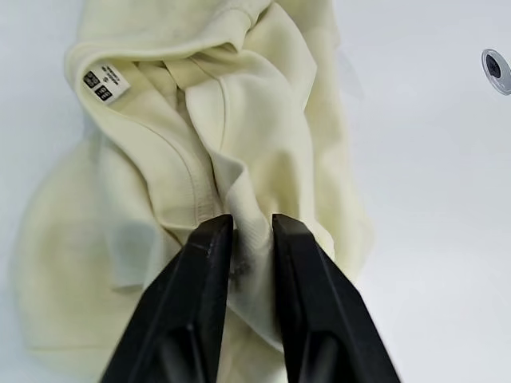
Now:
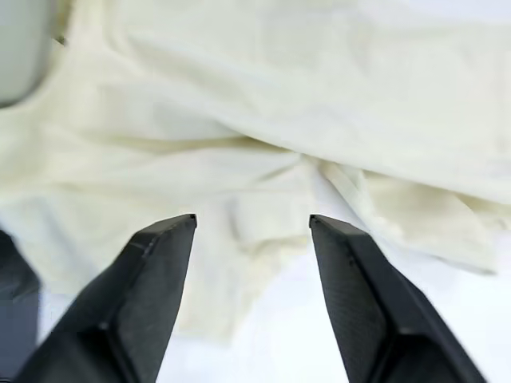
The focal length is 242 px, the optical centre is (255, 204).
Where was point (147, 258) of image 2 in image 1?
on the gripper
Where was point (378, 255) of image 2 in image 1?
on the gripper
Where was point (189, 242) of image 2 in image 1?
on the gripper
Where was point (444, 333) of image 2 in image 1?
on the gripper
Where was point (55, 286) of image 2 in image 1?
out of view
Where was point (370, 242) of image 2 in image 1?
on the gripper
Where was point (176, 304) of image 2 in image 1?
on the gripper
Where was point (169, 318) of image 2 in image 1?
on the gripper
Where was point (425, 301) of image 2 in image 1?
on the gripper
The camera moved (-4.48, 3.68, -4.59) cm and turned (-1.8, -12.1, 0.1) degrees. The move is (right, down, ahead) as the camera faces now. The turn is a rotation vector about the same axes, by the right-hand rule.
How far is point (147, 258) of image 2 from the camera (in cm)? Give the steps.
Match in image 1: it moves with the camera, so can't triangulate
Estimated depth ≈ 6.3 cm
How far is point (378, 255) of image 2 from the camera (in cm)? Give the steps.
Match in image 1: it moves with the camera, so can't triangulate
Estimated depth ≈ 6.5 cm
